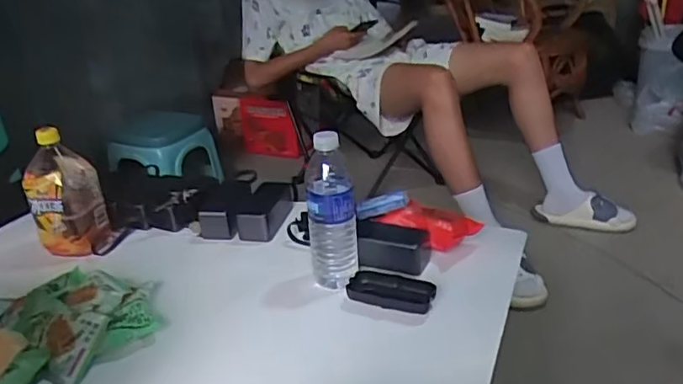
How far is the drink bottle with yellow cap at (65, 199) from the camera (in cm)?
90.8
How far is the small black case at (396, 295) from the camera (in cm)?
76.2
